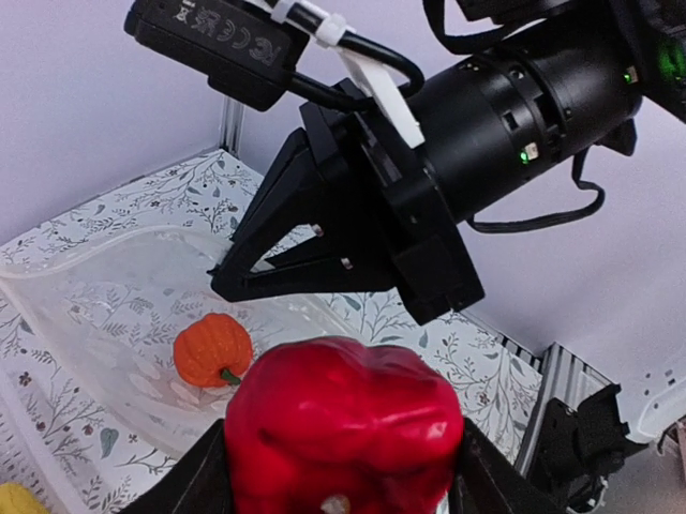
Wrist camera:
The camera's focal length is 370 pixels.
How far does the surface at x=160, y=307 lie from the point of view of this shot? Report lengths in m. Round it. 0.40 m
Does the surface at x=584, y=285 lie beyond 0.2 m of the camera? yes
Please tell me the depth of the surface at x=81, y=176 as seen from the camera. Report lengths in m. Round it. 0.47 m
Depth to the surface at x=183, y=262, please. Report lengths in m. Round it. 0.46 m
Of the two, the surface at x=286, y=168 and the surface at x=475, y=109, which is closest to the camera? the surface at x=475, y=109
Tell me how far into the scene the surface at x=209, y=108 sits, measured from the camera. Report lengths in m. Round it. 0.63 m
